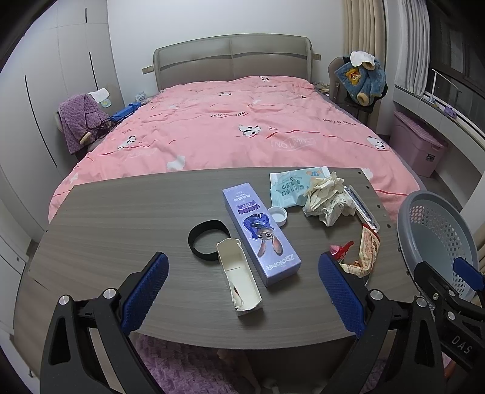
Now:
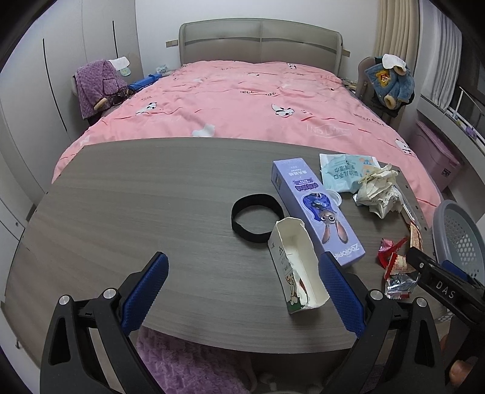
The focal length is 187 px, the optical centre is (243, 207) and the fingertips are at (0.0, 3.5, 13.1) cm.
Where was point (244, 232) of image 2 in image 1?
[198, 253]
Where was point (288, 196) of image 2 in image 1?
[233, 219]
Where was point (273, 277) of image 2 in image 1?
[222, 287]
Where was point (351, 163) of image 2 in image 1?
[297, 178]
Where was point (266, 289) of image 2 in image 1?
[217, 297]
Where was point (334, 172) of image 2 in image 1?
[281, 189]
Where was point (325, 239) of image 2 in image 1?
[260, 253]
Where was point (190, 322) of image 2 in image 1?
[160, 324]
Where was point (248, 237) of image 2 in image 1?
[201, 256]
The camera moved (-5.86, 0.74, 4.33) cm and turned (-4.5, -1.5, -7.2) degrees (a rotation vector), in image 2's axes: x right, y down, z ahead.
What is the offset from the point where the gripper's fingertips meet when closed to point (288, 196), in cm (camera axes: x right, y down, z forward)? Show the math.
Match in image 1: (233, 219)
Lens distortion: small
With the camera's turn undone = (233, 219) rotated by (4.5, 1.5, 7.2) degrees = (237, 203)
Shift in x = 237 - 288 = -51 px
Pixels from centre = 237 - 243 = -6 px
Depth = (focal length * move right - pixels from centre * move ahead) / shift = (187 * (-5.86) - (-6) * 4.33) / (-51) = (-1095.82 - (-25.98)) / (-51) = -1069.84 / (-51) = 21.0 cm
Right of the camera = (x - centre x) * depth / focal length = (288 - 243) * 21.0 / 187 = 5.1 cm
Down from the camera = (y - centre y) * depth / focal length = (196 - 207) * 21.0 / 187 = -1.2 cm
Offset = (right, down, depth) - fingertips = (5.1, -1.2, 21.0) - (0.0, 3.5, 13.1) = (5.1, -4.7, 7.9) cm
Between the fingers? no
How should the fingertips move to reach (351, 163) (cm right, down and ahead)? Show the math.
Match in image 1: (297, 178)
Lens distortion: too large to triangulate
Depth: about 23.1 cm
Right of the camera: about 15.6 cm
Down from the camera: about -6.2 cm
Offset = (right, down, depth) - fingertips = (15.6, -6.2, 23.1) - (0.0, 3.5, 13.1) = (15.6, -9.7, 10.0) cm
Between the fingers? no
